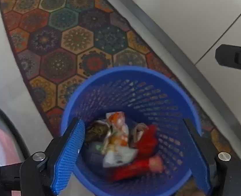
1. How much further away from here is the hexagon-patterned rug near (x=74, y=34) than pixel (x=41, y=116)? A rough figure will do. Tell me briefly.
Looks like 12 centimetres.
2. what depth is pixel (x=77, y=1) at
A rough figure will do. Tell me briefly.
Around 69 centimetres.
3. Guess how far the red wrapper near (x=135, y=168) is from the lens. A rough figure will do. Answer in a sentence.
I'd say 42 centimetres.
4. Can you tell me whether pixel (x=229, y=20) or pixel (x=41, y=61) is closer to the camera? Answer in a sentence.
Pretty sure it's pixel (x=229, y=20).
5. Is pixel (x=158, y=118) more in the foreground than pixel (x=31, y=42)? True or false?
True.
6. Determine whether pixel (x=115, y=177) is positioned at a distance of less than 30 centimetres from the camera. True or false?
False.
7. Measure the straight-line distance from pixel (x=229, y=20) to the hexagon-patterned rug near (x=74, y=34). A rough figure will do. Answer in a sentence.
My estimate is 52 centimetres.
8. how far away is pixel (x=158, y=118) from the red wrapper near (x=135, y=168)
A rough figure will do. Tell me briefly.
Approximately 14 centimetres.
